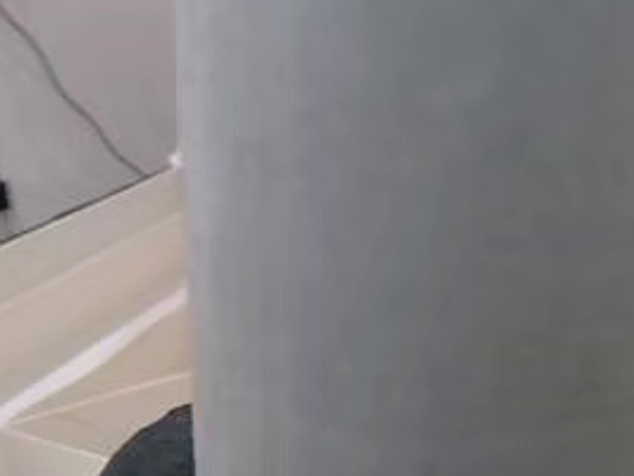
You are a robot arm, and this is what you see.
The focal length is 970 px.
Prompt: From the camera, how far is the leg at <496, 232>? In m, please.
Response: 0.053 metres

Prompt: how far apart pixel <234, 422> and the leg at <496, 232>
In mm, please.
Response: 19 millimetres

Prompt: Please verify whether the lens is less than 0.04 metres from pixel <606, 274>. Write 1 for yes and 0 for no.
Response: 0

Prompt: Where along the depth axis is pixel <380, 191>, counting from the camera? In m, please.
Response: 0.054 metres

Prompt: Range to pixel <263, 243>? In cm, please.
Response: 5.5 centimetres

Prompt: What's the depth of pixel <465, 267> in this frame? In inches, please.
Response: 2.1 inches

